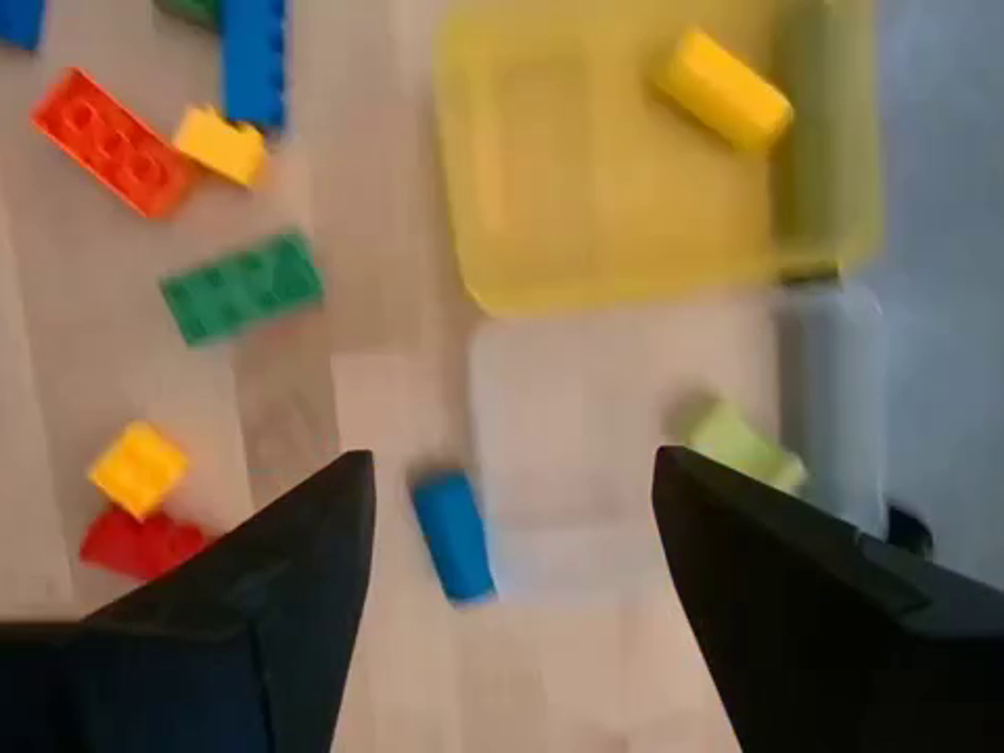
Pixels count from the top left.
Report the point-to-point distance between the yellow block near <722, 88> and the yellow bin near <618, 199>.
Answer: Approximately 6.8 cm.
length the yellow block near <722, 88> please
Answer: Estimated 6.7 cm.
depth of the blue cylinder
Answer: About 33.0 cm.
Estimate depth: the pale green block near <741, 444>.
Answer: Somewhere near 34.5 cm.
